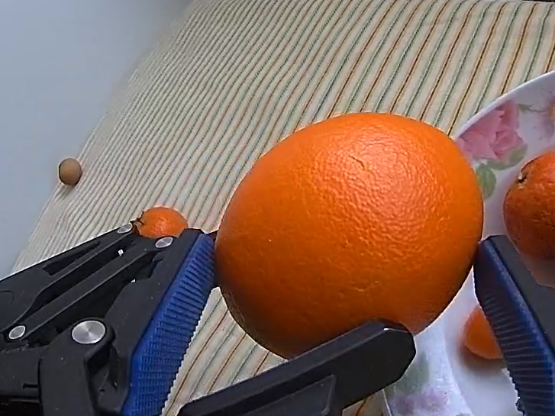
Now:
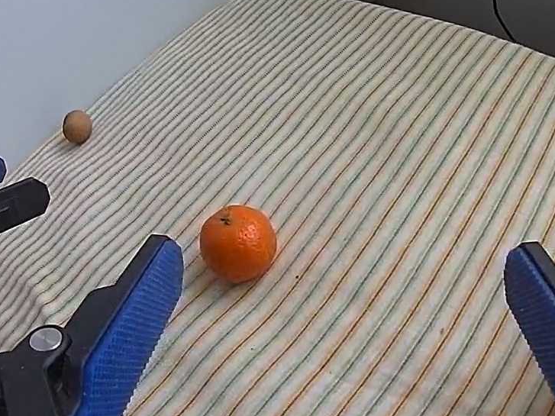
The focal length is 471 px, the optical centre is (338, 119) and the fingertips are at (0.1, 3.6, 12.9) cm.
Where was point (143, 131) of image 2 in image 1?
[112, 162]
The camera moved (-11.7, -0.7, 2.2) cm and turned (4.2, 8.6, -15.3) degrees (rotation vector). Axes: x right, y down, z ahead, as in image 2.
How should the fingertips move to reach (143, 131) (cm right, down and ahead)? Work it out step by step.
In image 1: (112, 162)
Lens distortion: too large to triangulate
Estimated depth: about 32.0 cm
Right of the camera: about -14.2 cm
Down from the camera: about 0.9 cm
From the fingertips = (right, down, depth) - fingertips = (-14.2, 0.9, 32.0) - (0.1, 3.6, 12.9) = (-14.3, -2.7, 19.1) cm
Is that point where the fingertips would close? no
